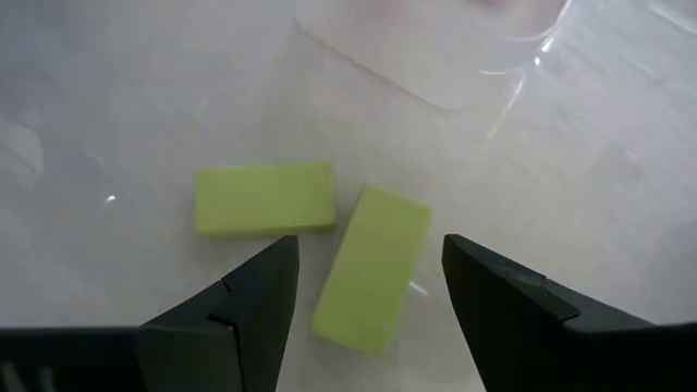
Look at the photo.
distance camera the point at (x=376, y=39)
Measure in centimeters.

Roughly 20.0 centimeters from the viewpoint.

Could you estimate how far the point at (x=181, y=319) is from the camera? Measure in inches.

The camera is 2.3 inches from the point at (x=181, y=319).

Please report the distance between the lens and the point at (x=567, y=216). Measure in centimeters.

It's 17.6 centimeters away.

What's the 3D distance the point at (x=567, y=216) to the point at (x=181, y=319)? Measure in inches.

Roughly 7.2 inches in a straight line.

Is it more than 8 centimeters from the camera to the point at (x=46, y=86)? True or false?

true

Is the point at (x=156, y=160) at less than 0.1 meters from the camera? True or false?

false

